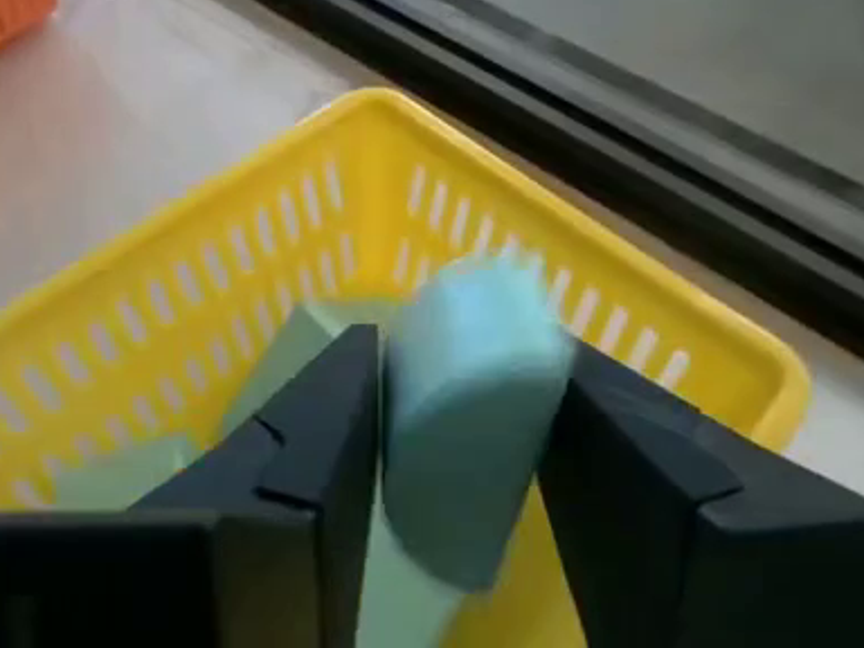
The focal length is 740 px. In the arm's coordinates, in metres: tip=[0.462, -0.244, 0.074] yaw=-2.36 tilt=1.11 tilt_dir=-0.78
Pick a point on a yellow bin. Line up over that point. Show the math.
Yellow bin: pixel (673, 345)
Spot straight below the gripper: (468, 360)
Gap right in the picture ≈ 0.042 m
Gap up in the picture ≈ 0.020 m
Picture right, in the arm's axes = (cos(yaw), sin(yaw)) = (cos(-2.36), sin(-2.36)) = (-0.710, -0.704)
Picture up, in the arm's axes = (-sin(yaw), cos(yaw)) = (0.704, -0.710)
Move = gap right · picture right + gap up · picture up = 0.042 · (-0.710, -0.704) + 0.020 · (0.704, -0.710) = (-0.016, -0.044) m
Target = tip + move = (0.462, -0.244) + (-0.016, -0.044) = (0.446, -0.288) m
Distance to move = √((-0.016)² + (-0.044)²) = 0.047 m
Lined up already (within 0.02 m)? 0.047 ≥ 0.02, so no
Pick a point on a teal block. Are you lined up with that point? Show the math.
Teal block: pixel (464, 412)
Spot straight below the gripper: (468, 360)
Gap right in the picture ≈ -0.003 m
Gap up in the picture ≈ -0.018 m
Picture right, in the arm's axes = (cos(yaw), sin(yaw)) = (cos(-2.36), sin(-2.36)) = (-0.710, -0.704)
Picture up, in the arm's axes = (-sin(yaw), cos(yaw)) = (0.704, -0.710)
Move = gap right · picture right + gap up · picture up = -0.003 · (-0.710, -0.704) + (-0.018) · (0.704, -0.710) = (-0.011, 0.015) m
Target = tip + move = (0.462, -0.244) + (-0.011, 0.015) = (0.451, -0.229) m
Distance to move = √((-0.011)² + 0.015²) = 0.019 m
Lined up (within 0.02 m)? 0.019 < 0.02, so yes
